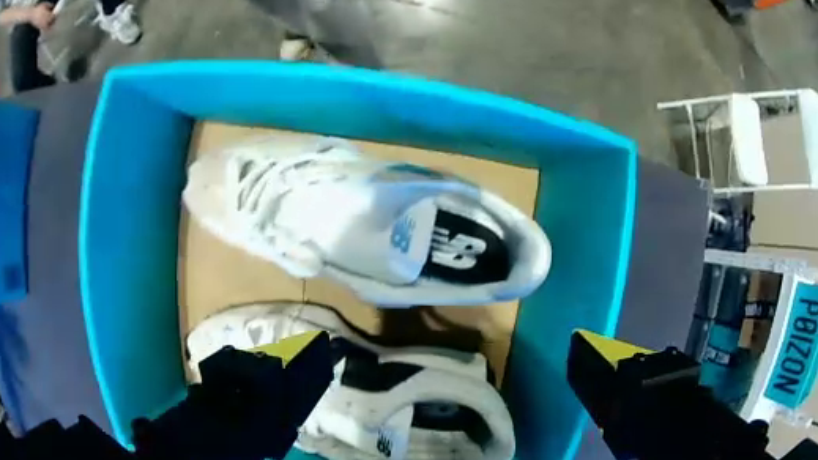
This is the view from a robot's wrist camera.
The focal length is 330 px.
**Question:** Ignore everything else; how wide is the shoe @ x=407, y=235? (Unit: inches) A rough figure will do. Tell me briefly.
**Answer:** 3 inches

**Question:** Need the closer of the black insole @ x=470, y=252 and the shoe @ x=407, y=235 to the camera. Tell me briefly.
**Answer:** The shoe, it seems.

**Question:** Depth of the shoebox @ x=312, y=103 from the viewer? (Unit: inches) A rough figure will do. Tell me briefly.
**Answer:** Depth: 8 inches.

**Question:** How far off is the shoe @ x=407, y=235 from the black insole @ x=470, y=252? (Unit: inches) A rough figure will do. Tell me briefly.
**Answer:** Estimated: 3 inches.

